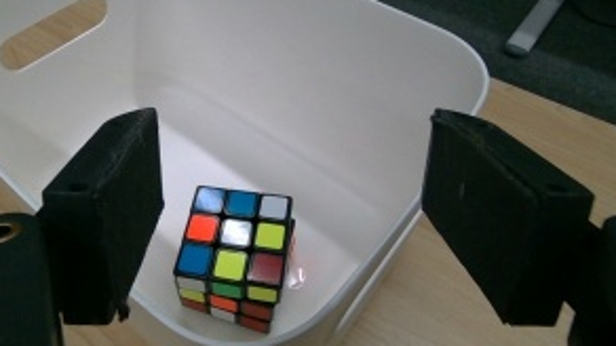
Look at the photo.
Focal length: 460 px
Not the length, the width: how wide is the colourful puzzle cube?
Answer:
2.2 inches
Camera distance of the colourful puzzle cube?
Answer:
9.2 inches
